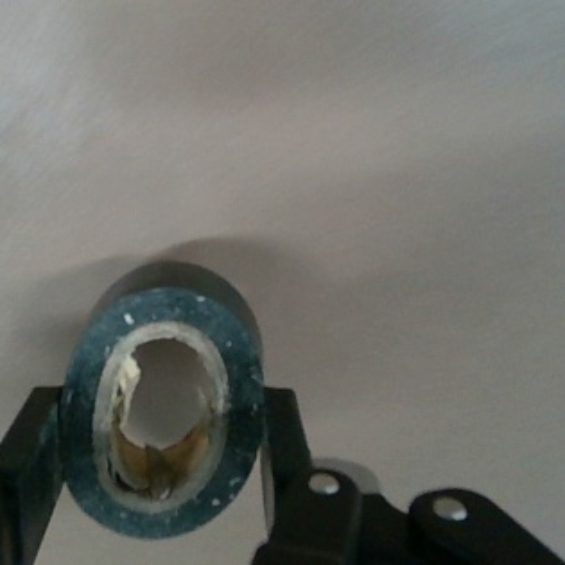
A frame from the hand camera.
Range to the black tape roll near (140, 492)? 15 cm
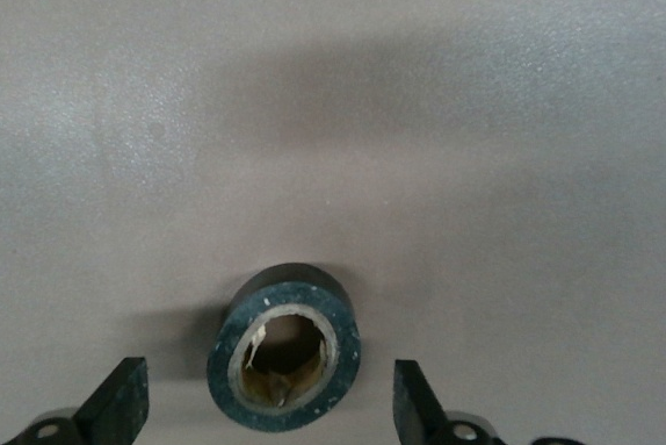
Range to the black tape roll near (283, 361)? 16 cm
